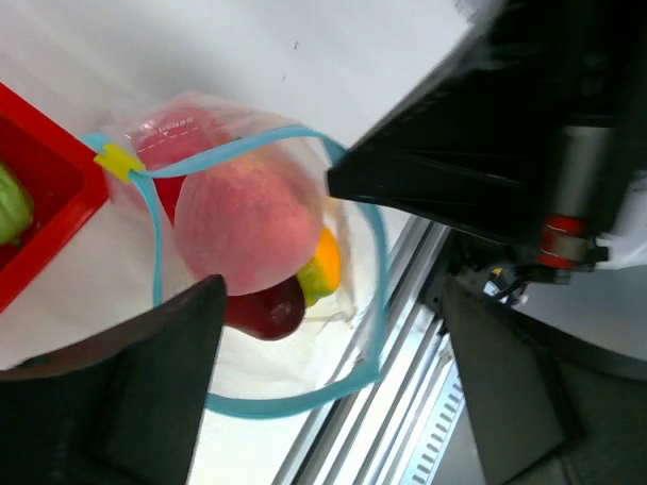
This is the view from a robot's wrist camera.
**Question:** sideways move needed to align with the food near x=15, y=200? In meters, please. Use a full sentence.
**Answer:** Compared with the fingertips, the food near x=15, y=200 sits off to the side by 0.197 m to the left.

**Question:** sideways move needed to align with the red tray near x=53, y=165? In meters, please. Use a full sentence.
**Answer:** Compared with the fingertips, the red tray near x=53, y=165 sits off to the side by 0.179 m to the left.

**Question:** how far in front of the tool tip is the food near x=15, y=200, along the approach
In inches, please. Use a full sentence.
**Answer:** To be level with the food near x=15, y=200, the gripper must still advance 3.7 in.

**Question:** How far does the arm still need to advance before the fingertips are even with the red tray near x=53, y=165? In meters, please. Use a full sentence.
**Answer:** Looking down the gripper's axis, the fingertips are behind the red tray near x=53, y=165 by 0.115 m.

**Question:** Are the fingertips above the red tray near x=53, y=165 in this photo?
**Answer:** No.

